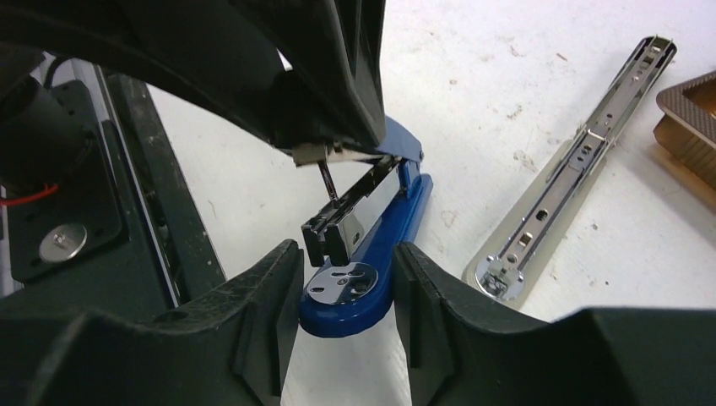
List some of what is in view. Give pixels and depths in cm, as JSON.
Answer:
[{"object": "opened blue stapler", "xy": [404, 216], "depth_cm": 18.4}]

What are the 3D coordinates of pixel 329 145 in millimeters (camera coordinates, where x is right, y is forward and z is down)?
(-9, 126, -20)

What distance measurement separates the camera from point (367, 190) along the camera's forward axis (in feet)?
0.544

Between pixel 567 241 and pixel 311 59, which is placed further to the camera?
pixel 567 241

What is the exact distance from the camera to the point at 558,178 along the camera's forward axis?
23.2cm

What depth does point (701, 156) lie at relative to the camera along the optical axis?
238mm

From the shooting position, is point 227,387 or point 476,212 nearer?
point 227,387

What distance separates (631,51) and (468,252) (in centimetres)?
27.6

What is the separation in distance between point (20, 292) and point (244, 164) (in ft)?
0.545

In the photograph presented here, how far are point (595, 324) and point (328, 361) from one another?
0.188 metres

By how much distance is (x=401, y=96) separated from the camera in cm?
32.1

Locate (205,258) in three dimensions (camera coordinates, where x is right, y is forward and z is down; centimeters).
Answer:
(-10.2, 24.9, 3.8)

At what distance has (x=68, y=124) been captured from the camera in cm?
27.3

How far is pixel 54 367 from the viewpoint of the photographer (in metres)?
0.032

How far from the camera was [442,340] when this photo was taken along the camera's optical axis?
0.252ft

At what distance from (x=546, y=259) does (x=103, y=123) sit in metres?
0.369

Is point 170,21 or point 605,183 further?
point 605,183

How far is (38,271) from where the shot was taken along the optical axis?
238mm
